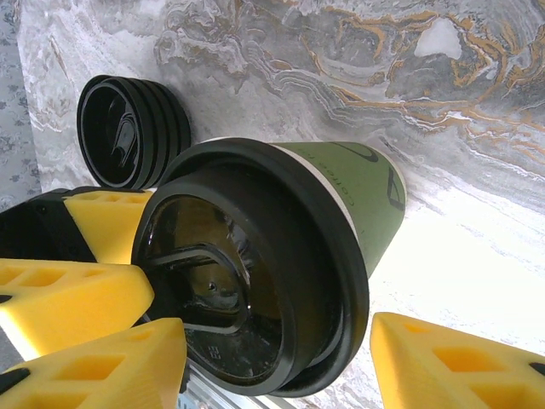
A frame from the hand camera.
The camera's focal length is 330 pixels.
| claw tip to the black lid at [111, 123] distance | 25 cm. |
